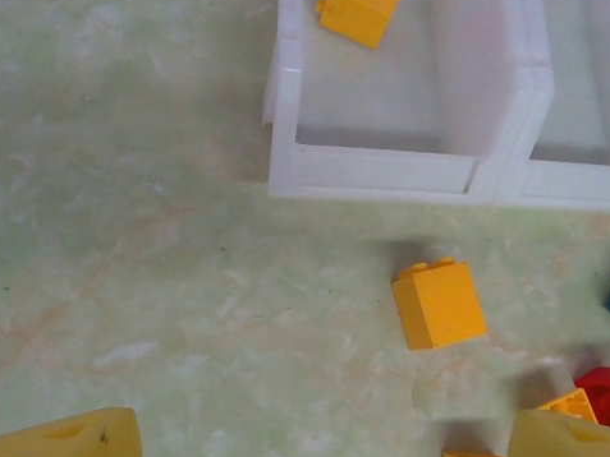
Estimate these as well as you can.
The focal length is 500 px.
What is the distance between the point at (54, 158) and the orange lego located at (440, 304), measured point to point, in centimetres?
21

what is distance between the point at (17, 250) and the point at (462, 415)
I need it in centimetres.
25

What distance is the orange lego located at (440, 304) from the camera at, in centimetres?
25

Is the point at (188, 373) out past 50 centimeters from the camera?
no

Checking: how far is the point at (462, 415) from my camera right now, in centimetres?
27

